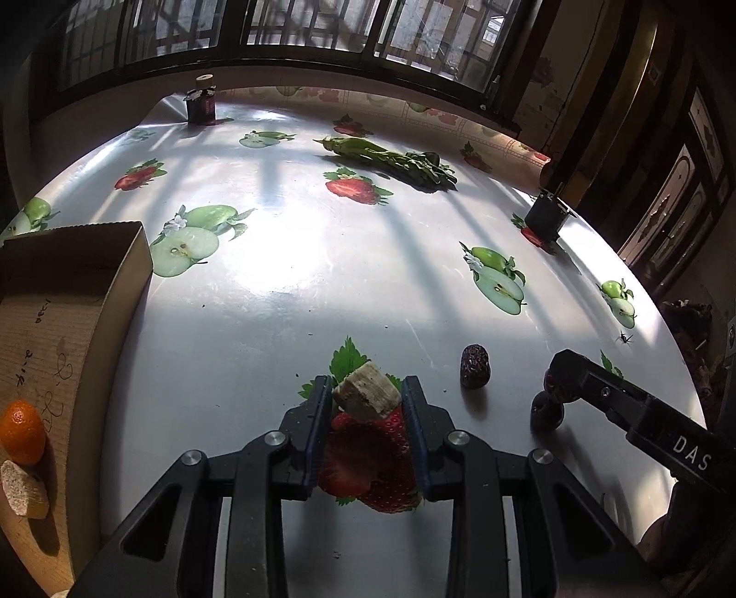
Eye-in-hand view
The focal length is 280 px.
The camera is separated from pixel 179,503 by 47 millimetres.
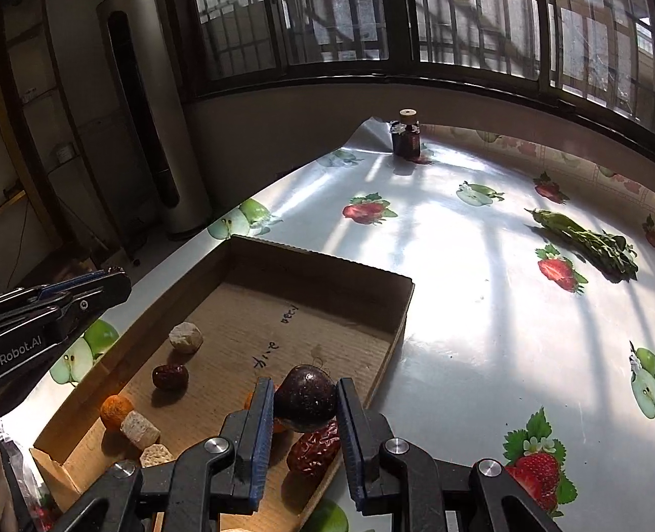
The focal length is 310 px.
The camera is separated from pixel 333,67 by 1287 millimetres.
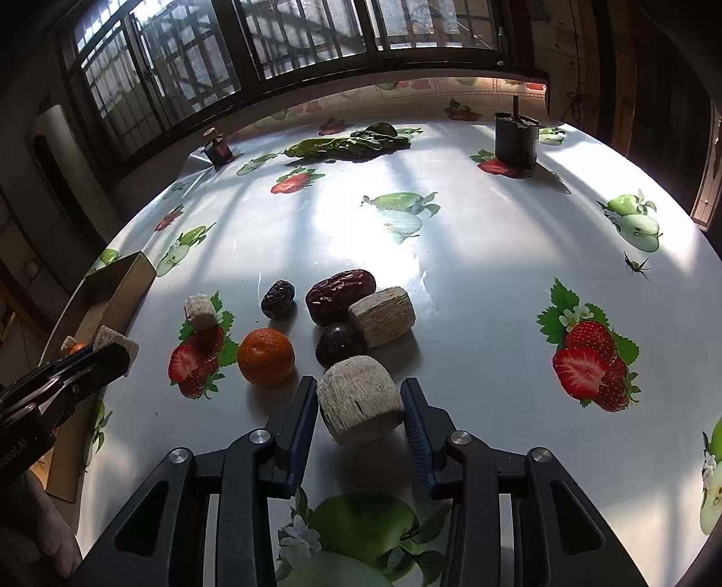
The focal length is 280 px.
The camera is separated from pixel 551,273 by 158 millimetres.
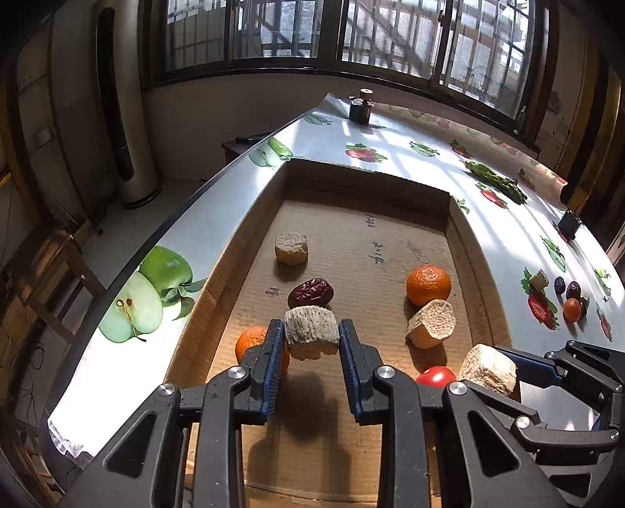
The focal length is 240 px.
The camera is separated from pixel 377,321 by 165 millimetres.
